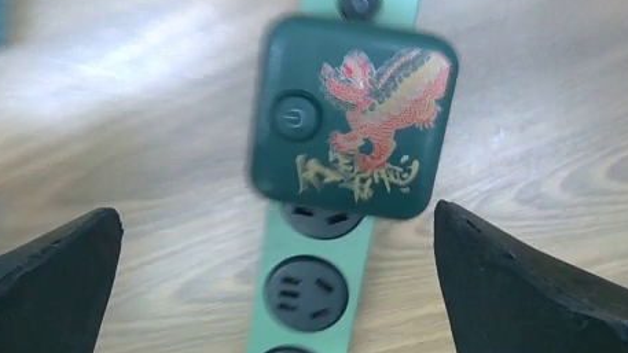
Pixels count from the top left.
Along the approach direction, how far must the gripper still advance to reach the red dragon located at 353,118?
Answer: 1.2 in.
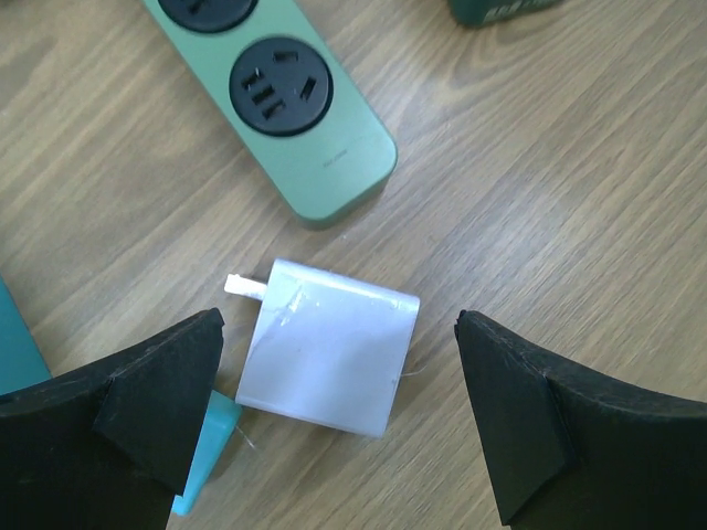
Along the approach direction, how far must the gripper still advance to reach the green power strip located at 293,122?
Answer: 2.2 in.
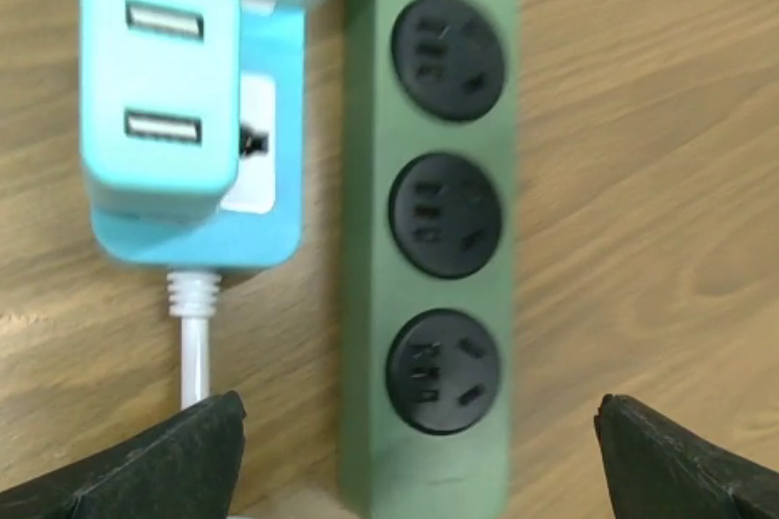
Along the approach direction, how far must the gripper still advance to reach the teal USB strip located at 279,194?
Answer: 2.0 in.
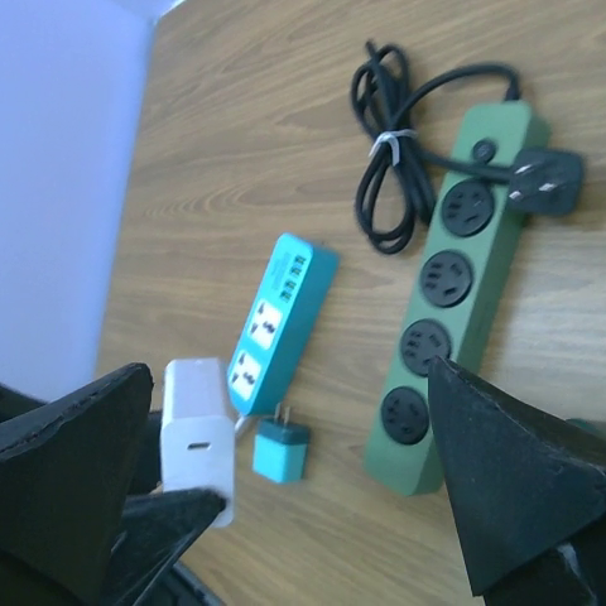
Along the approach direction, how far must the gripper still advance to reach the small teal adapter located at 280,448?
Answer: 3.4 in.
